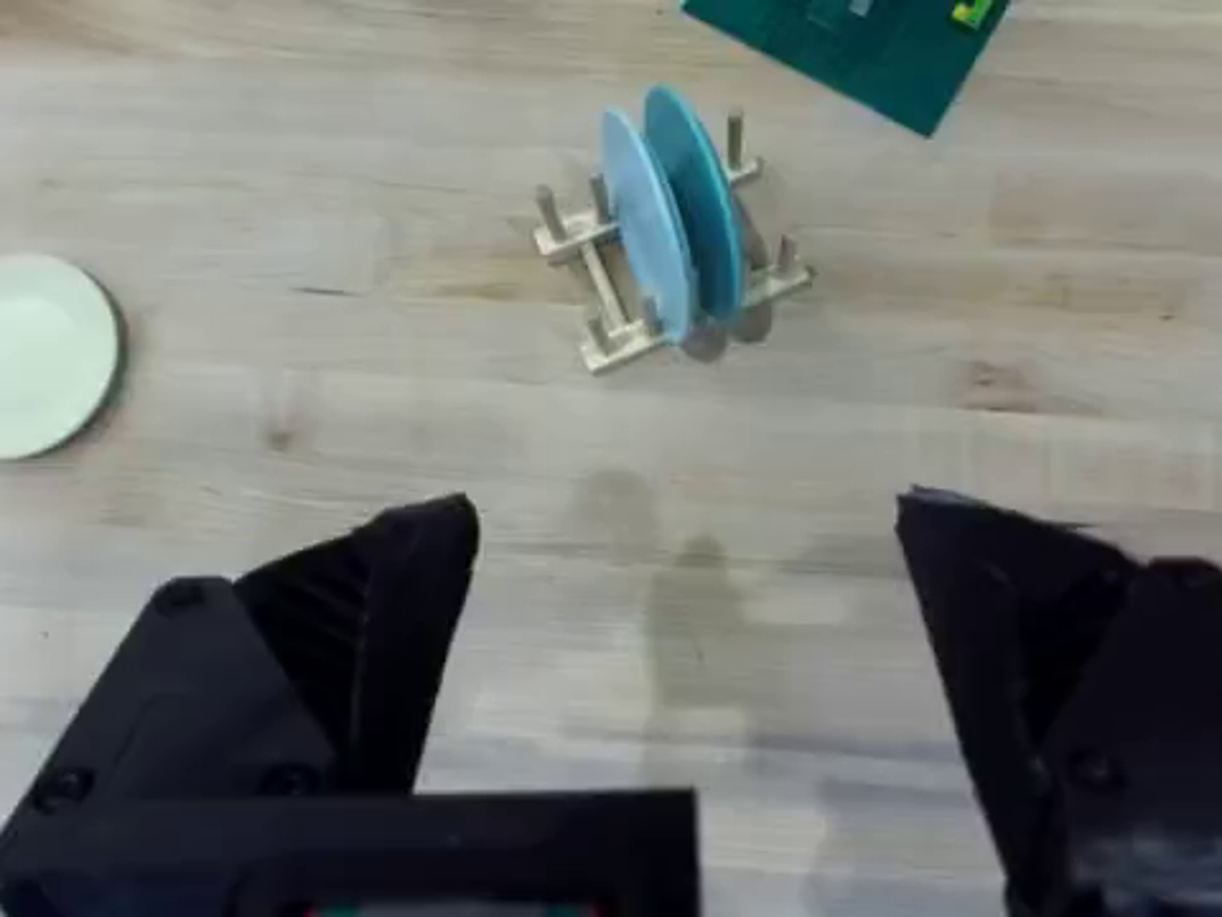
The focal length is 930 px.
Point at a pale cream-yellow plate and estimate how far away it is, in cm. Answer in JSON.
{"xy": [11, 357], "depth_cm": 51.1}
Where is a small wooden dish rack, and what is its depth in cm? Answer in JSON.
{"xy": [594, 281], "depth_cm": 50.3}
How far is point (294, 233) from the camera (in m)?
0.52
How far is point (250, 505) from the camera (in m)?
0.49
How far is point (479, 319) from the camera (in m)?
0.51
